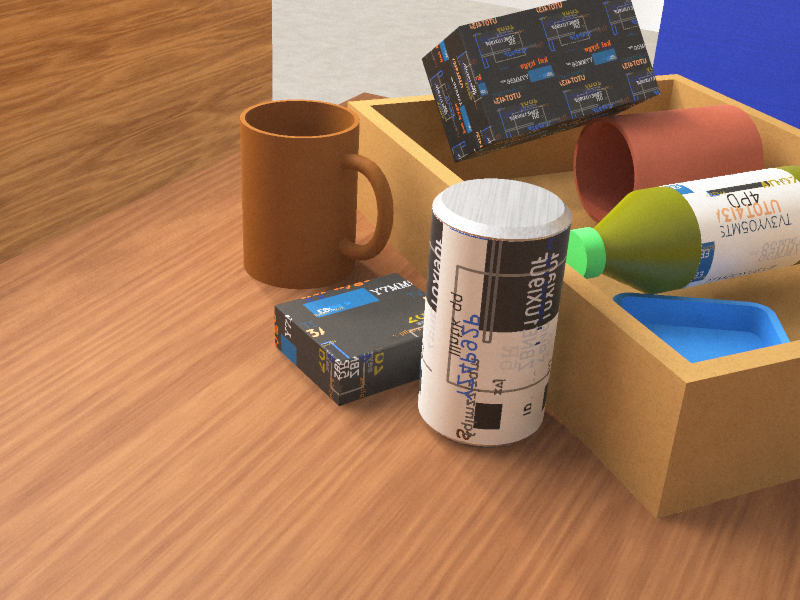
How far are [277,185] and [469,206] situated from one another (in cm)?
18.2

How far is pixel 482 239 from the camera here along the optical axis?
1.497 ft

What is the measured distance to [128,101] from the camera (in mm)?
902

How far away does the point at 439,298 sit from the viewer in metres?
0.485

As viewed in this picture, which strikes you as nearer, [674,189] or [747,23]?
[674,189]

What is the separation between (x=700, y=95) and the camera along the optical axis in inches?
32.54

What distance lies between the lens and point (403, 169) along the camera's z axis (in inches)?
26.75

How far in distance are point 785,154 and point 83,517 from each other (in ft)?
1.828

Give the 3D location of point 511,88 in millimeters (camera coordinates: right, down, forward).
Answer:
(73, -138, 666)

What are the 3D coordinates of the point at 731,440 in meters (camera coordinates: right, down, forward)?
(0.152, 0.064, 0.469)

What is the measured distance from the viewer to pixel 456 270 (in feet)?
1.542

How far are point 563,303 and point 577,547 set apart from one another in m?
0.127

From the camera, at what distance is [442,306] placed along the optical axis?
1.591 ft

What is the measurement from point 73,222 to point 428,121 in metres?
0.329

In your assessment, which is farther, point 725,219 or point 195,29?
point 195,29

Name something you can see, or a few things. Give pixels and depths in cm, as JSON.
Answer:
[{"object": "box", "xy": [538, 73], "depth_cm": 67.3}, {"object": "bottle", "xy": [695, 232], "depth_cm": 59.3}]

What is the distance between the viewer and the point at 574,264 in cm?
59.8
